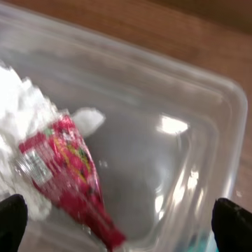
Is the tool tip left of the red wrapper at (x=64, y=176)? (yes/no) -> no
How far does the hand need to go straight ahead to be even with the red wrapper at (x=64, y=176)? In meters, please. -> 0.098
